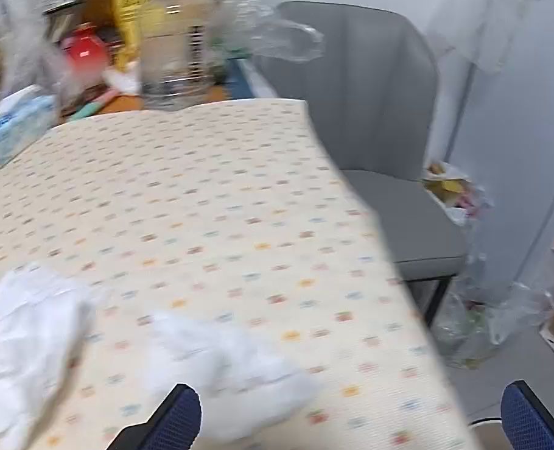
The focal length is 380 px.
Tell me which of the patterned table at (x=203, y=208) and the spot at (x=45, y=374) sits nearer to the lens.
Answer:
the spot at (x=45, y=374)
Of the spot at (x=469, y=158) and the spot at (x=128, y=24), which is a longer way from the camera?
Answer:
the spot at (x=469, y=158)
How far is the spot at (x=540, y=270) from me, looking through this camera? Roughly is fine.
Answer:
90cm
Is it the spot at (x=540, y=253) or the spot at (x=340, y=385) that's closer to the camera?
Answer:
the spot at (x=340, y=385)
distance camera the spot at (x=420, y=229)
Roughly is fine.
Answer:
82cm
